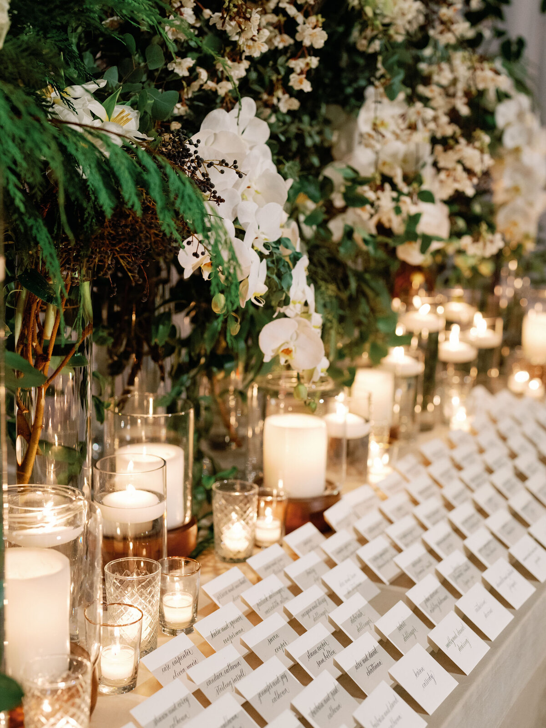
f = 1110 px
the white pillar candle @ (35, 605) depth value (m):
1.1
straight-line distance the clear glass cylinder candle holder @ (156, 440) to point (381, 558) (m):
0.4
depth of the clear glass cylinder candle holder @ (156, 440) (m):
1.5
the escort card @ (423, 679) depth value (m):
1.3
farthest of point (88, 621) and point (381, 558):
point (381, 558)
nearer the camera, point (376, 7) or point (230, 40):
point (230, 40)
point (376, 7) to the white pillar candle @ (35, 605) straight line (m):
1.1
